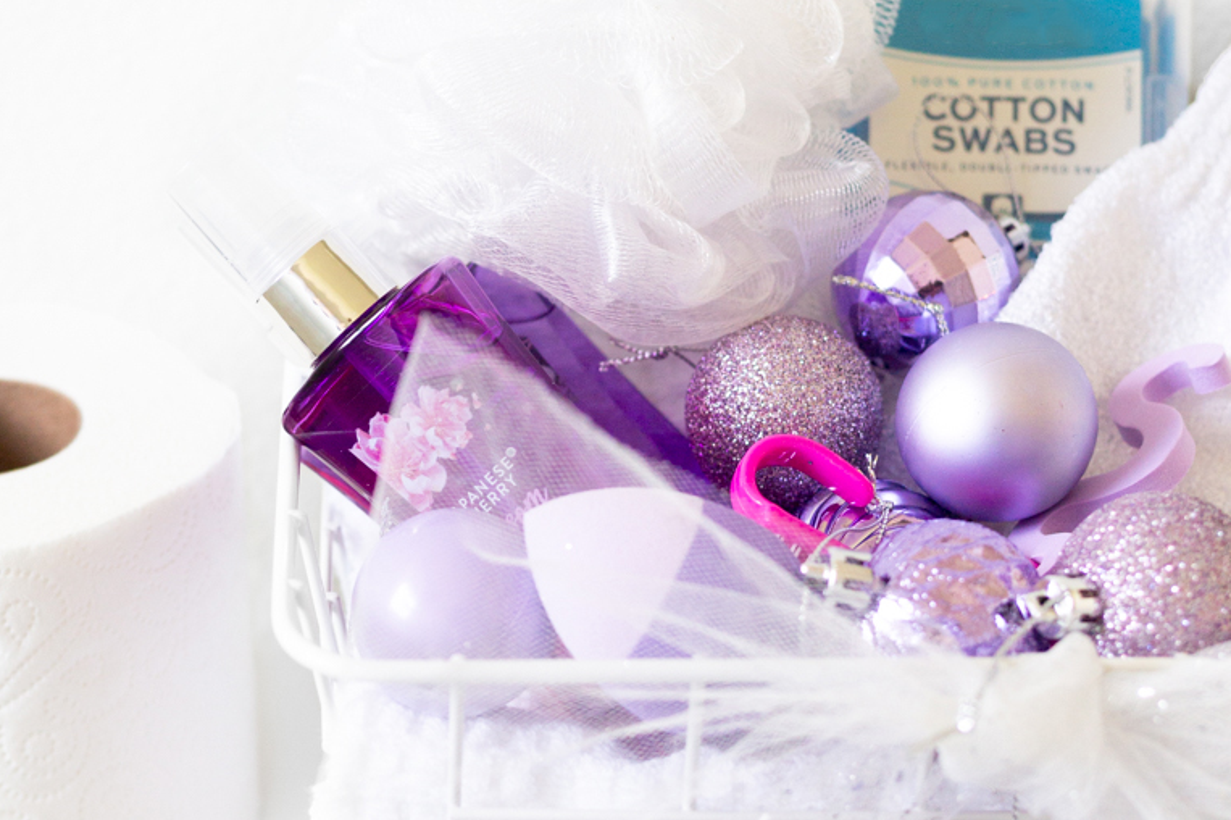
| estimated width of the purple perfume bottle at (391, 318) | 52 mm |
| distance the purple perfume bottle at (391, 318) to the roll of toilet paper at (2, 627) | 106 mm |
